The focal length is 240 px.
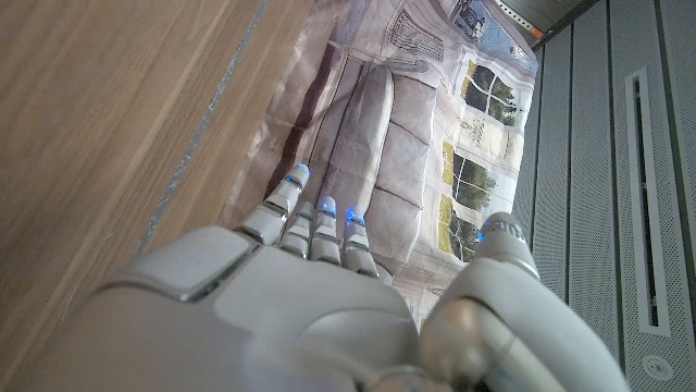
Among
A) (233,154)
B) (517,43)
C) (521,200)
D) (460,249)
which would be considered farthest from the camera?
(521,200)

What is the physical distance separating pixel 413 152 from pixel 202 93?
53.3 centimetres

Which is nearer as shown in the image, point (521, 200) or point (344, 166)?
point (344, 166)

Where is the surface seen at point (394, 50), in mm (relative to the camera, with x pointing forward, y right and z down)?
(738, 128, -431)

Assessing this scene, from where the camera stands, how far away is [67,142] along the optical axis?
14.7 cm

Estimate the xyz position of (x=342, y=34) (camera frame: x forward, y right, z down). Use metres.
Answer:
(0.703, -0.029, -0.454)

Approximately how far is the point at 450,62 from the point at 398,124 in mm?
333

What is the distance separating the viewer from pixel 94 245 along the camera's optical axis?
7.79 inches

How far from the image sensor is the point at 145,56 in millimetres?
180

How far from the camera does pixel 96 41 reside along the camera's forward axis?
14.2 cm

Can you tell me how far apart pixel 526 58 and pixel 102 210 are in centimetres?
129.6

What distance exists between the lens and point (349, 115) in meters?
0.628

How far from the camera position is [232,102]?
1.240 ft

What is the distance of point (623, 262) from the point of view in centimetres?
103.1

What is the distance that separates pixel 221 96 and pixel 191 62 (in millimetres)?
94

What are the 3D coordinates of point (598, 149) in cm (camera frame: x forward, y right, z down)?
(127.2, 128.9, -26.5)

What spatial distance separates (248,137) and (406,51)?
538mm

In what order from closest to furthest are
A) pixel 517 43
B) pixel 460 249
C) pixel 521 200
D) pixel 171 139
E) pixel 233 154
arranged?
pixel 171 139, pixel 233 154, pixel 460 249, pixel 517 43, pixel 521 200

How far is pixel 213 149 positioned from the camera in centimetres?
37.3

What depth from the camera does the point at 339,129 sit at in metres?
0.613

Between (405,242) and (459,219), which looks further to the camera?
(459,219)

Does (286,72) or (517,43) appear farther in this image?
(517,43)

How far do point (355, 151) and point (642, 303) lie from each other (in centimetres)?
126.5
